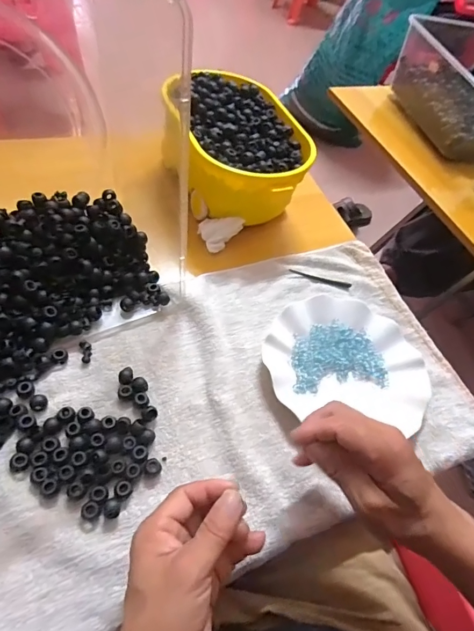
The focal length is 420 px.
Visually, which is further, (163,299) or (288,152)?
(288,152)

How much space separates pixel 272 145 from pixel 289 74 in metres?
1.975

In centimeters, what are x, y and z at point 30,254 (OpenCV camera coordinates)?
(-20.5, -6.1, 41.9)

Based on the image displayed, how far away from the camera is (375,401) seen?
0.467 meters

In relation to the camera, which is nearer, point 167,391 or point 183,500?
point 183,500

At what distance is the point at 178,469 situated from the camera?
0.386 metres

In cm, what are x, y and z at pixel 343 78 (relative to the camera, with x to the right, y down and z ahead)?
(37.3, -83.5, 148.3)

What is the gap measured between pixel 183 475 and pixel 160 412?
64mm

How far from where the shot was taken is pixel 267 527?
373mm

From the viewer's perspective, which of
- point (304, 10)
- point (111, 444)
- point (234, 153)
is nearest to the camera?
point (111, 444)

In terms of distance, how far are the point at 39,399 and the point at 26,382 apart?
0.083 ft

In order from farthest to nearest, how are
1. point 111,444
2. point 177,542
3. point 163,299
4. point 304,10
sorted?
point 304,10 → point 163,299 → point 111,444 → point 177,542

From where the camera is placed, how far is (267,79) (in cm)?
220.9

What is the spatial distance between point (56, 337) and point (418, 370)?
391mm

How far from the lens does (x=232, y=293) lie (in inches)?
20.34

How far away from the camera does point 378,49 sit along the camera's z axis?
4.560 ft

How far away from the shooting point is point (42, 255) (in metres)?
0.425

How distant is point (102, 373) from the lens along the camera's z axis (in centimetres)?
42.2

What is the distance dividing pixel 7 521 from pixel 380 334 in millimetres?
417

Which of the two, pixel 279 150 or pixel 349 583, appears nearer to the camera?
pixel 349 583

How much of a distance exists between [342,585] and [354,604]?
1.8 centimetres

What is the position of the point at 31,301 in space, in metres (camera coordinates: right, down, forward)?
(-0.200, -0.014, 0.411)

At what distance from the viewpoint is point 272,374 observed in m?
0.437
